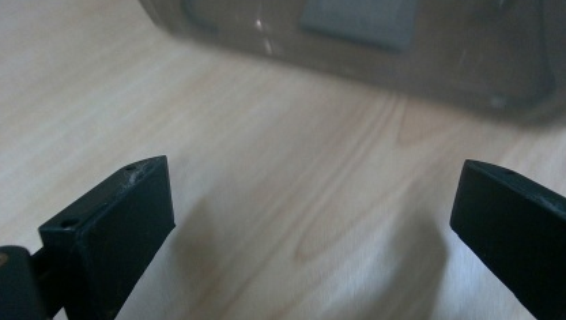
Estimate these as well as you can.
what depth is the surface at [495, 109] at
~122 millimetres
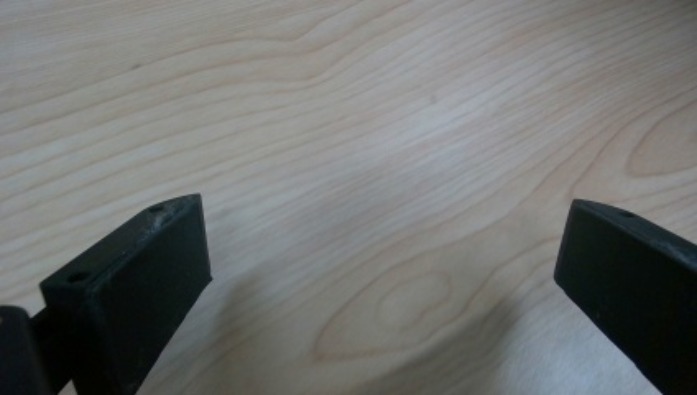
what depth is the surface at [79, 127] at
~133 millimetres
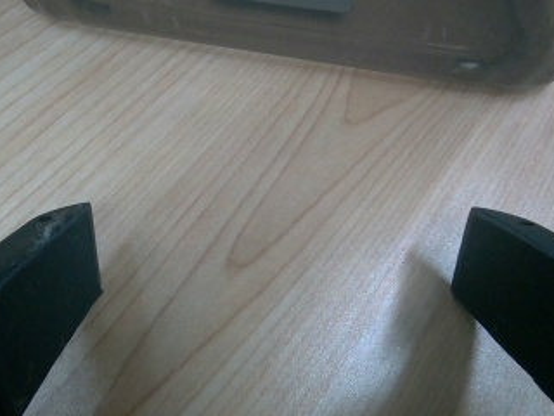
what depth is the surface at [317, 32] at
~133 millimetres
